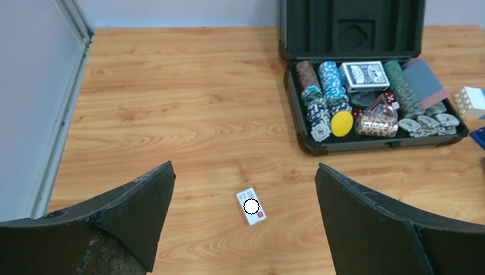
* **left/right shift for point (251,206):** 8 mm to the right
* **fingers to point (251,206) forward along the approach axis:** 88 mm
